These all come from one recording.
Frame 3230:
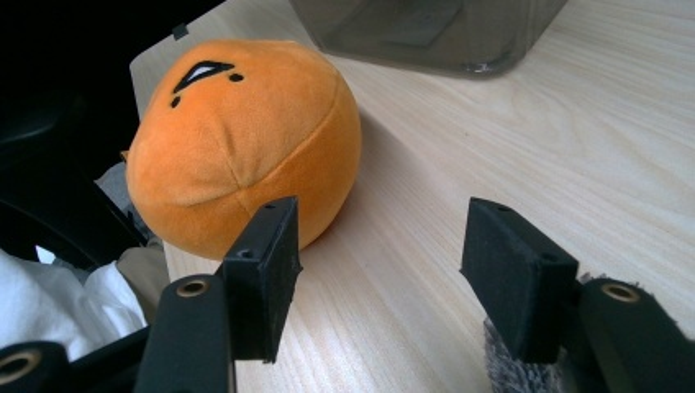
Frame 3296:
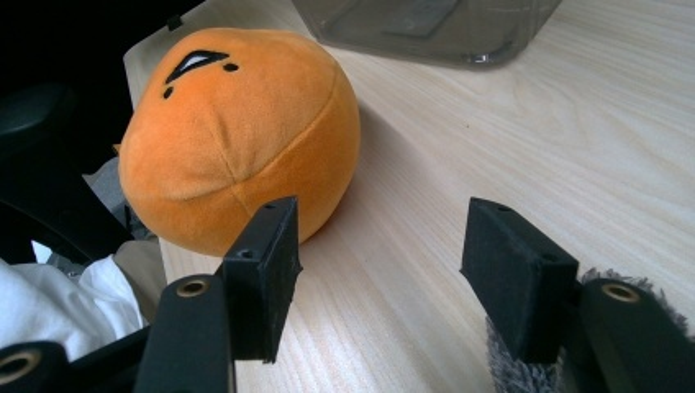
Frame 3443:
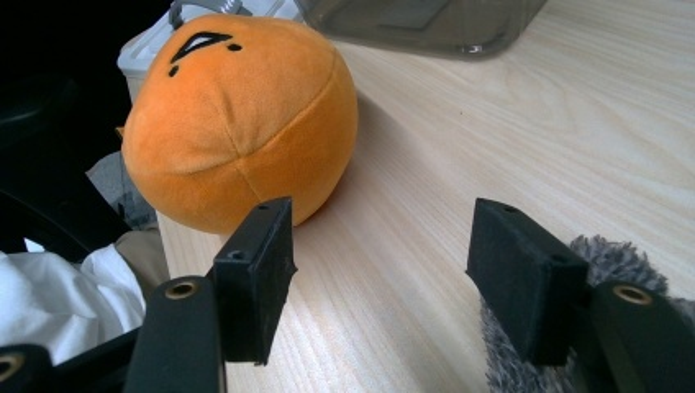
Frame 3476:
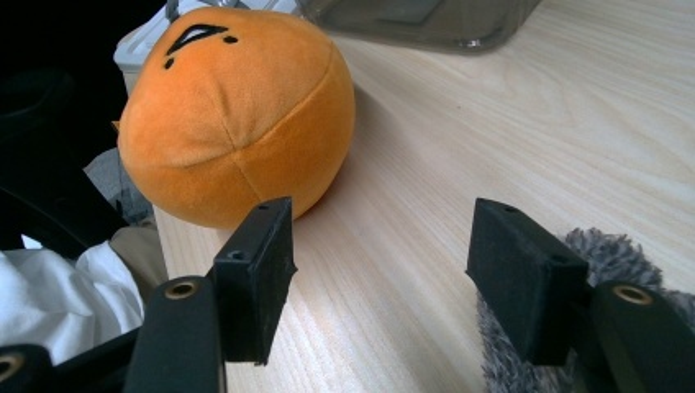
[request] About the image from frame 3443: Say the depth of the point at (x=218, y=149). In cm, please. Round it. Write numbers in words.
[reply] fourteen centimetres
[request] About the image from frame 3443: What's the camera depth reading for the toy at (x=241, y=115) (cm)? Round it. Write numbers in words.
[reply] fourteen centimetres
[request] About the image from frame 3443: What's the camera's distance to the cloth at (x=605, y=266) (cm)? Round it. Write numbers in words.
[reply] nine centimetres
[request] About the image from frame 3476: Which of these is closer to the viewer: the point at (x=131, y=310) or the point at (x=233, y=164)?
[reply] the point at (x=233, y=164)
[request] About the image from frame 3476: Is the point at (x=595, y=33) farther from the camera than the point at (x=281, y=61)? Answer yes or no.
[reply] yes
